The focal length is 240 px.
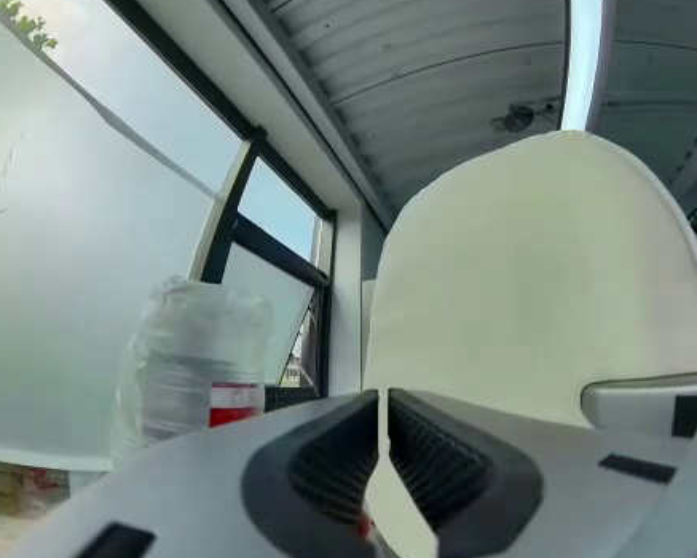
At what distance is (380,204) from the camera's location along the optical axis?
2184 millimetres

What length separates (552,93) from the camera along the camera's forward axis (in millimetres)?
1084

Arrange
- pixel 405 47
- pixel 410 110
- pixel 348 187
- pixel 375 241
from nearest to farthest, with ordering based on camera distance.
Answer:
pixel 405 47, pixel 410 110, pixel 348 187, pixel 375 241

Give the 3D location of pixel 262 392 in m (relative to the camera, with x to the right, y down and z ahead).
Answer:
(-0.177, 0.229, 0.458)

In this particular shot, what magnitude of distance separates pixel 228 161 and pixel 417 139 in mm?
1381

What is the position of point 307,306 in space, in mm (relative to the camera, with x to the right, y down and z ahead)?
(-302, 203, 1750)

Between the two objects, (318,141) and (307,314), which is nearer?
(318,141)

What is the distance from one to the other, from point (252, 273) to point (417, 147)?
1.571 meters

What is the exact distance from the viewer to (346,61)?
3.906 feet

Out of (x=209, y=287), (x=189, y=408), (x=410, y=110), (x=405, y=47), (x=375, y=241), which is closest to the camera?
(x=189, y=408)

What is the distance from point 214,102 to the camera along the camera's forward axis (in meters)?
1.121

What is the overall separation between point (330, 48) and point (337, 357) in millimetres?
1973

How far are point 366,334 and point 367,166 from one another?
4.575 feet

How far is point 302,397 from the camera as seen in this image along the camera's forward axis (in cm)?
134.8

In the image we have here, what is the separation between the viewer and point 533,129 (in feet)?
4.585

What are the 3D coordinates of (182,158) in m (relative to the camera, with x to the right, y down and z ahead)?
(-0.817, -0.568, 0.992)

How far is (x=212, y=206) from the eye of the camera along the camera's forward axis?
1.132 m

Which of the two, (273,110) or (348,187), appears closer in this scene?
(273,110)

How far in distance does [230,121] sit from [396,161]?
1.322 metres

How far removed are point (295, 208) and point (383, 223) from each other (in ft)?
3.296

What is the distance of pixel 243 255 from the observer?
1.267 meters

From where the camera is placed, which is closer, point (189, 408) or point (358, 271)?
point (189, 408)

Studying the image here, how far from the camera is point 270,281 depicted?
4.720 ft
